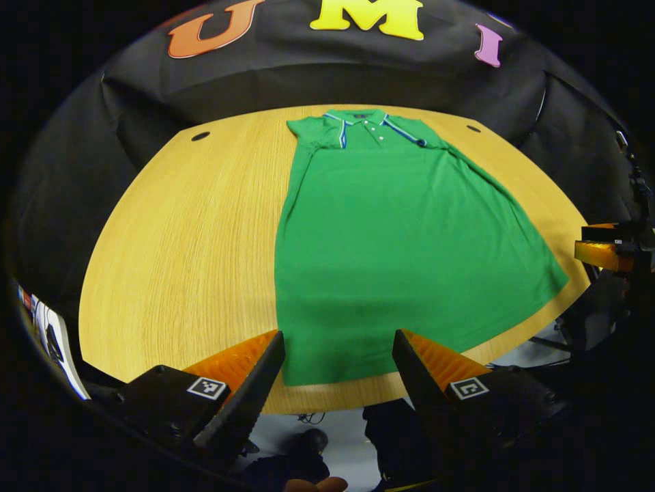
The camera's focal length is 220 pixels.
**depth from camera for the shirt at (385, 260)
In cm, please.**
The shirt at (385, 260) sits about 20.5 cm away.

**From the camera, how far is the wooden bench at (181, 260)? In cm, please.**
Approximately 21.4 cm.

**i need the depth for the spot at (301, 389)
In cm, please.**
Approximately 13.8 cm.

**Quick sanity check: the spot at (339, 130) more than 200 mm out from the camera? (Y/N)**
Y

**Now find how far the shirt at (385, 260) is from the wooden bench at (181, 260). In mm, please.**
The distance is about 229 mm.

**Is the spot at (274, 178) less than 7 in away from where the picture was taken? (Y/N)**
N

